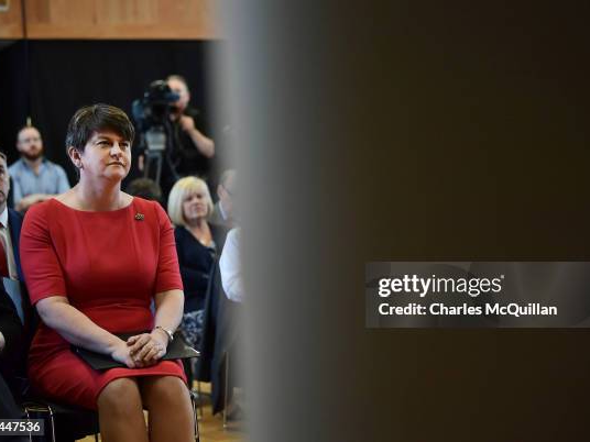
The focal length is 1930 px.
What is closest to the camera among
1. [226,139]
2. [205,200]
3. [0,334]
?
[226,139]

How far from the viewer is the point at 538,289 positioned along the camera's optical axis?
1848mm

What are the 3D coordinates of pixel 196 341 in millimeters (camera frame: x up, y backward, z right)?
(-576, -9221, -471)

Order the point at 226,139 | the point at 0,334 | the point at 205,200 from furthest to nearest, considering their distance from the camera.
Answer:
the point at 205,200
the point at 0,334
the point at 226,139

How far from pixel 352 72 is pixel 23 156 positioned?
41.0 feet

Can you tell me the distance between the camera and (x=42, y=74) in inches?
641

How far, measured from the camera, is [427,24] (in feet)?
5.68

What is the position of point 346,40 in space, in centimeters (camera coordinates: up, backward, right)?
(16, -167, 4)

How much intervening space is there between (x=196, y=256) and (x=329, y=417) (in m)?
7.83

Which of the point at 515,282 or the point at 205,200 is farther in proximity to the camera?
the point at 205,200

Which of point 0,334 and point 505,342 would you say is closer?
point 505,342

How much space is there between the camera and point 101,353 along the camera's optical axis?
5.26m

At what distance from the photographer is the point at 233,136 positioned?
1.63 meters

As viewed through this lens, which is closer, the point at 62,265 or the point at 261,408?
the point at 261,408

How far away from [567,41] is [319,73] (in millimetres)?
254

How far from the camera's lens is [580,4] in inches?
69.9

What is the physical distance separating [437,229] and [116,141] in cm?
376

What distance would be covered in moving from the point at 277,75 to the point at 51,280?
3745mm

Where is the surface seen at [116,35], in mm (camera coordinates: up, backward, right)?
(1605, -16696, -1548)

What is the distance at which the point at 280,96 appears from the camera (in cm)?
163

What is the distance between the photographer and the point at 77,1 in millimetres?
16463

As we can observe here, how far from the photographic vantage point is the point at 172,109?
1248 cm

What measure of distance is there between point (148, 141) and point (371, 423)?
35.2ft
